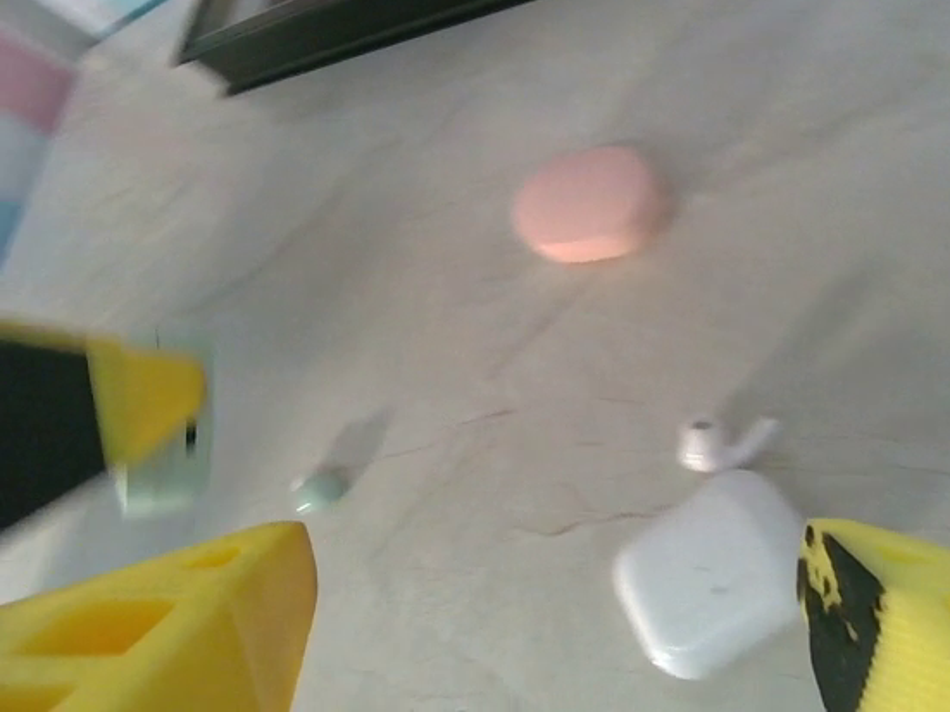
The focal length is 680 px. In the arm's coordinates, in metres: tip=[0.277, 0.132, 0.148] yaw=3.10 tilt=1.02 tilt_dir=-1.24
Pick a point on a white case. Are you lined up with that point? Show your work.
White case: pixel (711, 576)
Spot straight below the gripper: (771, 591)
Error right in the image: about -0.016 m
Error up in the image: about 0.004 m
Image right, in the arm's axes = (cos(yaw), sin(yaw)) = (cos(3.10), sin(3.10)) = (-0.999, 0.042)
Image up, in the arm's axes = (-sin(yaw), cos(yaw)) = (-0.042, -0.999)
Move = error right * image right + error up * image up = -0.016 * (-0.999, 0.042) + 0.004 * (-0.042, -0.999) = (0.016, -0.005) m
Goal = tip + move = (0.277, 0.132) + (0.016, -0.005) = (0.293, 0.127) m
Distance to move = sqrt(0.016^2 + (-0.005)^2) = 0.017 m
Lined up (within 0.02 m)? 0.017 < 0.02, so yes
